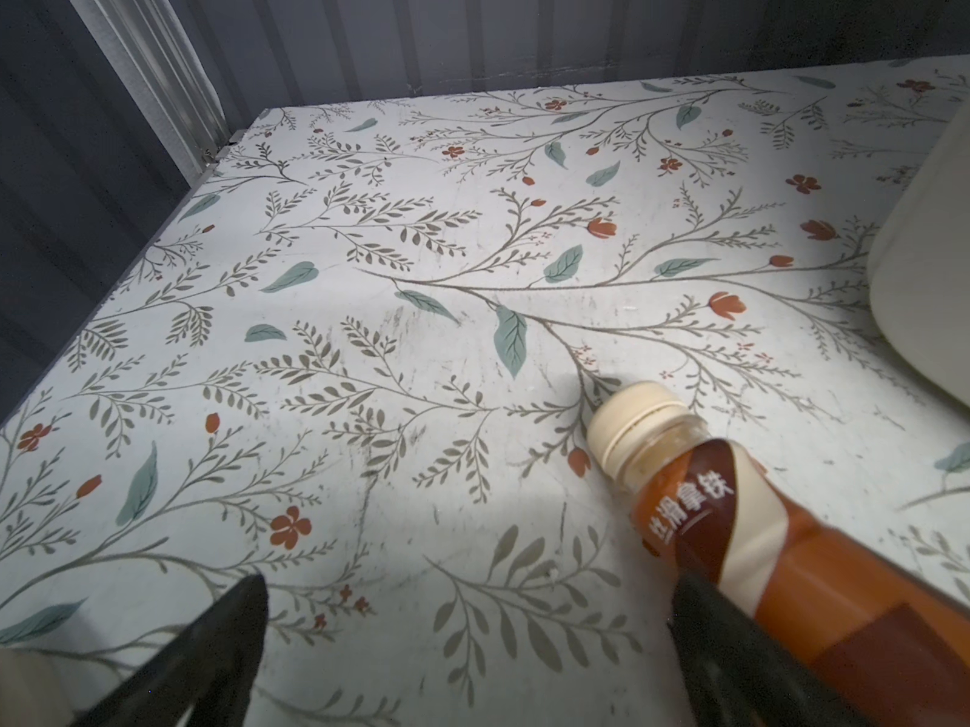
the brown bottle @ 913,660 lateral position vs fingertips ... 8 cm to the right
